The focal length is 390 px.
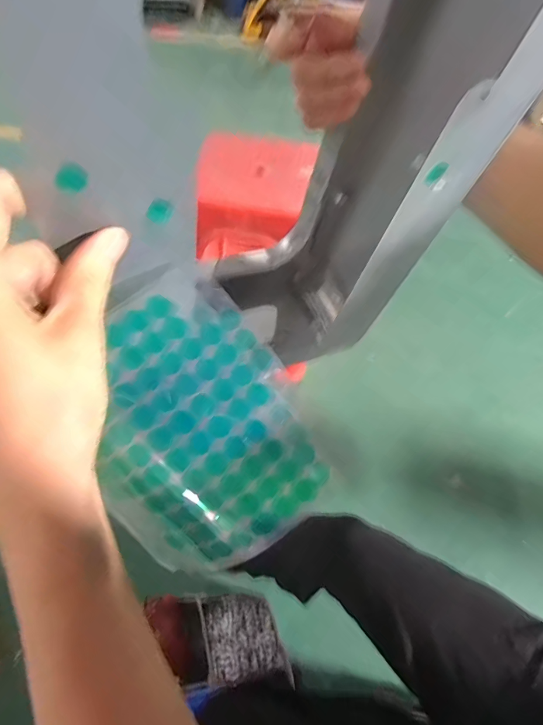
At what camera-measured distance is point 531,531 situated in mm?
902

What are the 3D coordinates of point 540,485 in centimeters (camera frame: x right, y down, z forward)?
(65.9, 30.8, 98.7)

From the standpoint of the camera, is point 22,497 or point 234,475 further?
point 234,475

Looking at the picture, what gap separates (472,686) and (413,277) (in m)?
1.030

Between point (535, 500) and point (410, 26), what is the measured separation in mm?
1031

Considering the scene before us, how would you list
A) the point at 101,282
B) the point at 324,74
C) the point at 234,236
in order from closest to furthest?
the point at 101,282, the point at 324,74, the point at 234,236

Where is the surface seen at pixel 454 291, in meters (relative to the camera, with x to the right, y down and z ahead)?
(0.525, -0.201, 1.187)

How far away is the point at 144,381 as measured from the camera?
18.1 cm

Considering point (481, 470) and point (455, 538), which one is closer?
point (455, 538)

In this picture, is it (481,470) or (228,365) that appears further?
(481,470)

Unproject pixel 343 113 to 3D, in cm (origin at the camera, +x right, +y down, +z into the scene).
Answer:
(5.2, -18.4, 31.0)

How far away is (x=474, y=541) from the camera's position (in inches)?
34.75

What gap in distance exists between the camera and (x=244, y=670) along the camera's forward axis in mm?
618

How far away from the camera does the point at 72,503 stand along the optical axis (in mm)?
144

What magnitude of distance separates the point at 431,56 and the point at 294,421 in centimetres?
26.4

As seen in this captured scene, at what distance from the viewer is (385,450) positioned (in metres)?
0.974

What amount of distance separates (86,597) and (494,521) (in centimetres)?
100.8

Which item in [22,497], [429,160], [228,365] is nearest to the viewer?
[22,497]

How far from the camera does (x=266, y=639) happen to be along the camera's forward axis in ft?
2.132

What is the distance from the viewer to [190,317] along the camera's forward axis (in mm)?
197

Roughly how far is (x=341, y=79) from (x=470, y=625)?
0.511 meters

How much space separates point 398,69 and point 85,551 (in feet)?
1.158

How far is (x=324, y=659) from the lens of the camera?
698 millimetres
